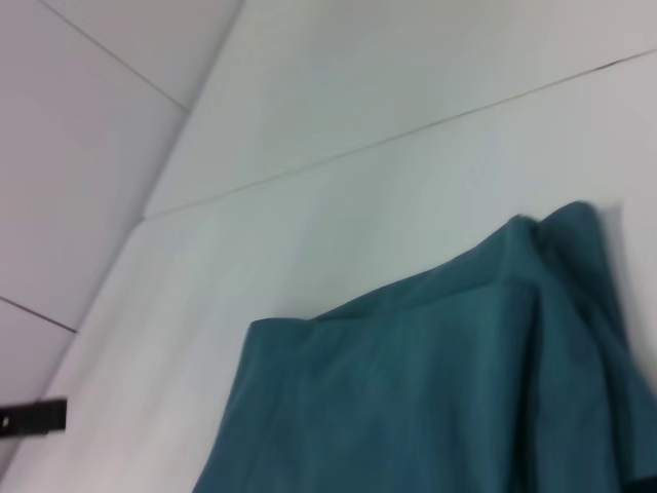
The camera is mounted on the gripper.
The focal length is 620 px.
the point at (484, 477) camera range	12.1 in.
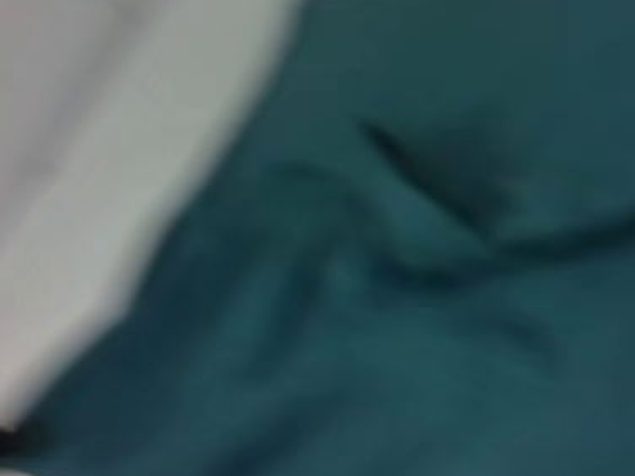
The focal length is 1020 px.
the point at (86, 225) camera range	33.8 in.
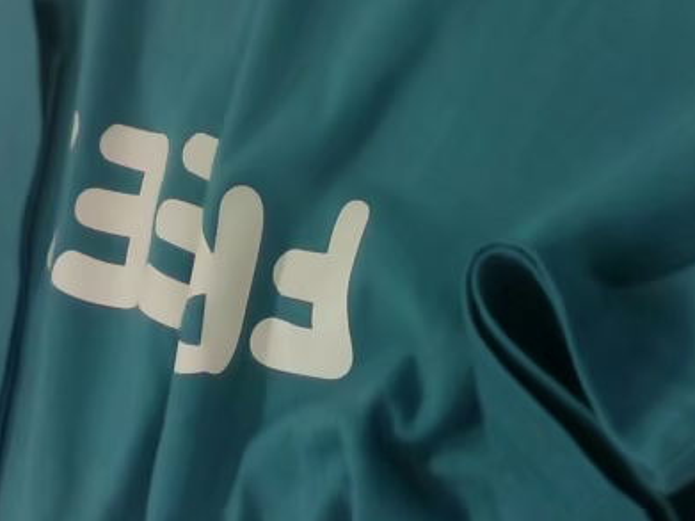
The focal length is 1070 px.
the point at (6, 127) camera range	14.6 in.
